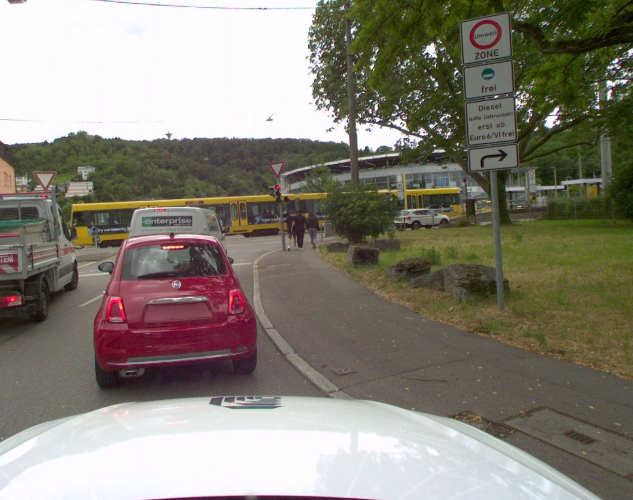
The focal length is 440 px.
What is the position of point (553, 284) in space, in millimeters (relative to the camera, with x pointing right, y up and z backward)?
(3728, -539, -7969)

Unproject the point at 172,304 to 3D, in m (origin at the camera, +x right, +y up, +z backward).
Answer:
(-1.39, -0.51, -4.00)

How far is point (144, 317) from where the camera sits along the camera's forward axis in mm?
3901

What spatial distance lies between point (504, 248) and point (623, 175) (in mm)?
15856

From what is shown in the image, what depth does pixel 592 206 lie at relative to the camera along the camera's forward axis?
32.1 m

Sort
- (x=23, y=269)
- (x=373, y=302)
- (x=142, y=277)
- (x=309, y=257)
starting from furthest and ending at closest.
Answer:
1. (x=309, y=257)
2. (x=373, y=302)
3. (x=23, y=269)
4. (x=142, y=277)

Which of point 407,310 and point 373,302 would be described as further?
point 373,302

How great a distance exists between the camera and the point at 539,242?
601 inches

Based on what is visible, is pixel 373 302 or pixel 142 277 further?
pixel 373 302

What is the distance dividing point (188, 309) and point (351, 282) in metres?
6.03

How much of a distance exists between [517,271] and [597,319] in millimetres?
3979

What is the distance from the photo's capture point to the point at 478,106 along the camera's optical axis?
6.30m

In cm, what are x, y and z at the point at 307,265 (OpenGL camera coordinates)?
(-38, -45, -1299)

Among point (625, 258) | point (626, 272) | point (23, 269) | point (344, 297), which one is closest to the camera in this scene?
point (23, 269)

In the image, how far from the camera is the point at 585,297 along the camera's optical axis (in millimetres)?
6785

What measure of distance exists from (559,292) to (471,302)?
1.27 metres

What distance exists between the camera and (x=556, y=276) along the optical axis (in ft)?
28.4

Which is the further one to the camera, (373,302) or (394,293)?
(394,293)

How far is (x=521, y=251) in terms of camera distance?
12.9m

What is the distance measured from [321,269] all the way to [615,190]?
19.8m

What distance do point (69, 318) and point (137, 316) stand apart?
4.22 m

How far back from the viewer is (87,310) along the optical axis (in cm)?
771

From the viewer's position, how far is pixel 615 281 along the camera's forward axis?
7833 millimetres
